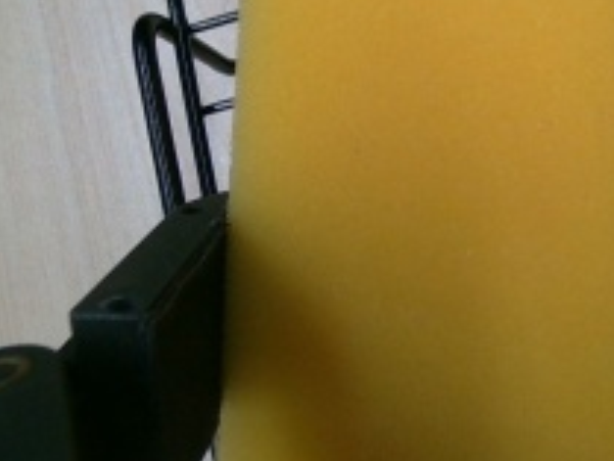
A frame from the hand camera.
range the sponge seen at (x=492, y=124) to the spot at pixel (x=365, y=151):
1.5 centimetres
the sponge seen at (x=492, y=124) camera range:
6.9 centimetres
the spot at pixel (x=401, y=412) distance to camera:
7.2 centimetres
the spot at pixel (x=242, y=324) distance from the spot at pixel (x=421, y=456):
2.5 centimetres
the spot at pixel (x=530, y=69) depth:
6.8 centimetres
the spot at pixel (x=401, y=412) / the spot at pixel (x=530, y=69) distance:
4.1 centimetres
